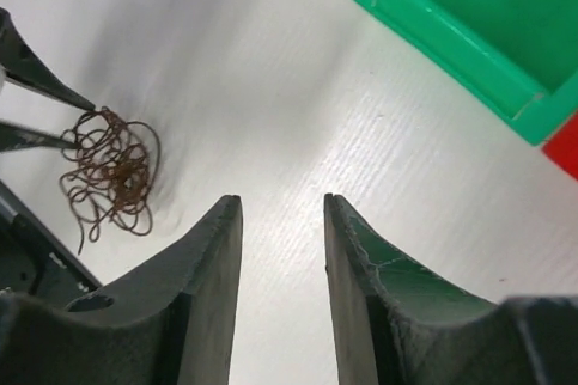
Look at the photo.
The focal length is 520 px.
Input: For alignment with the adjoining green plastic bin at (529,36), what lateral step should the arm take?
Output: Right by 12.6 centimeters
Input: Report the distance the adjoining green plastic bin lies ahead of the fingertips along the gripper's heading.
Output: 12.7 centimeters
